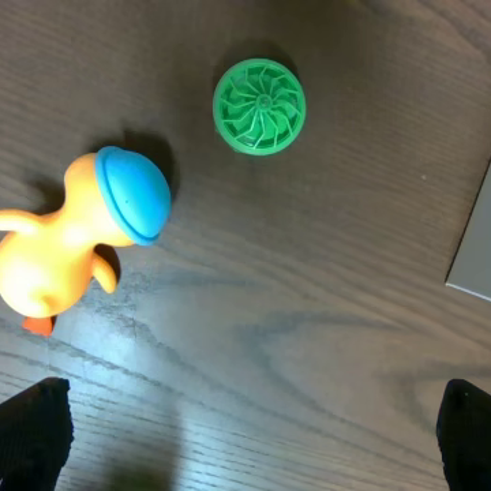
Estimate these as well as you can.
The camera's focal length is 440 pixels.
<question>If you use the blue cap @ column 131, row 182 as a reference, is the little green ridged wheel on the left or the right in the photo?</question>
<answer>Right</answer>
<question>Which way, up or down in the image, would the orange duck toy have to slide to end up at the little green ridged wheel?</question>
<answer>Up</answer>
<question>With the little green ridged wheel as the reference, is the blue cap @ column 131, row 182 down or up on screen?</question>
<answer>Down</answer>
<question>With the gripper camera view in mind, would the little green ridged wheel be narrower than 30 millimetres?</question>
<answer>No</answer>
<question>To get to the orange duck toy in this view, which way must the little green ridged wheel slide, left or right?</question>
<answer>Left</answer>
